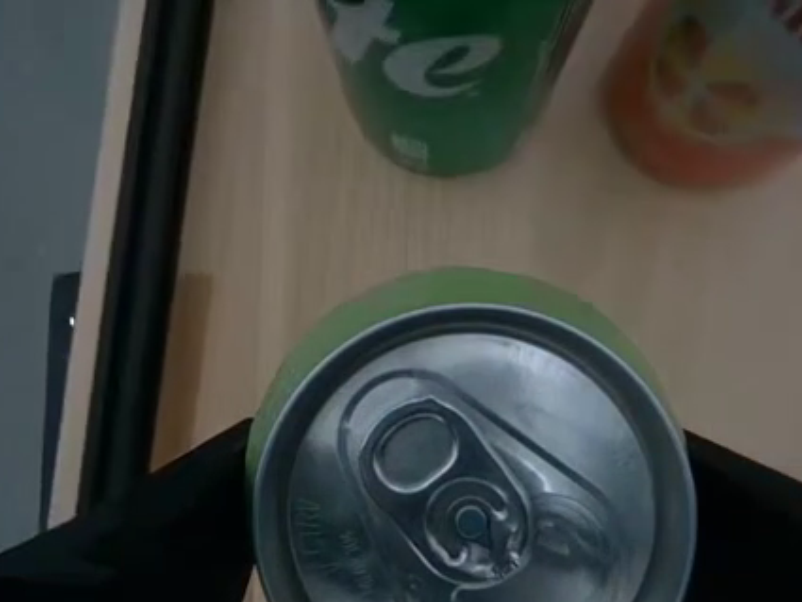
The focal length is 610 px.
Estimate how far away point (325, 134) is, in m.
0.201
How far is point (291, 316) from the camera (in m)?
0.199
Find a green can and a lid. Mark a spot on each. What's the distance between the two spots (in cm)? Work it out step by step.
Green can: at (448, 65), depth ≈ 12.0 cm
Lid: at (468, 512), depth ≈ 8.0 cm
Difference in the image plane ≈ 7.7 cm
Depth difference = 12.0 - 8.0 = 4.0 cm
Straight-line distance = sqrt(difference in the image plane^2 + depth difference^2) = sqrt(7.7^2 + 4.0^2) = 8.7 cm
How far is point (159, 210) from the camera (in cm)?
23.2
